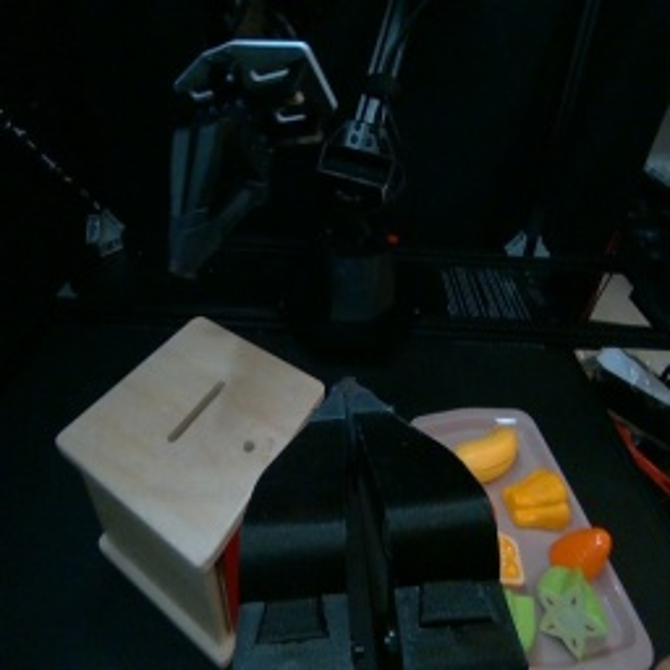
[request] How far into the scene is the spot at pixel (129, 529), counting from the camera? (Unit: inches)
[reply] Maybe 11.2 in.
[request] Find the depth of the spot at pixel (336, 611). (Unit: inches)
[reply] It's about 2.8 in away.
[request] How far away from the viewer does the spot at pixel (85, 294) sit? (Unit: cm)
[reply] Roughly 55.2 cm.
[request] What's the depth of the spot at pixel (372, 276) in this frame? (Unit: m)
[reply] Roughly 0.508 m.
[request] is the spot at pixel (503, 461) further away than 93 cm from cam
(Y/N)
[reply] N.
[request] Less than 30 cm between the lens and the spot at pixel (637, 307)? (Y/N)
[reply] N.
